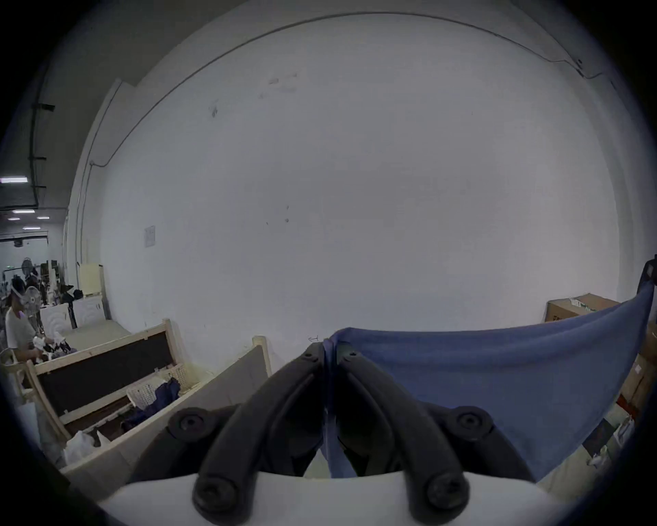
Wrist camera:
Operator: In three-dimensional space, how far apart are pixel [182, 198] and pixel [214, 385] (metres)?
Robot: Around 1.131 metres, point to point.
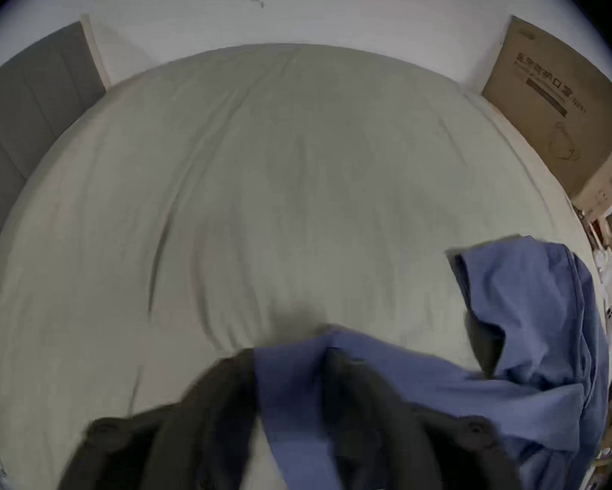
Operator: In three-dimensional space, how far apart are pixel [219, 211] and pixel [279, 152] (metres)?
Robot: Around 0.075 metres, point to point.
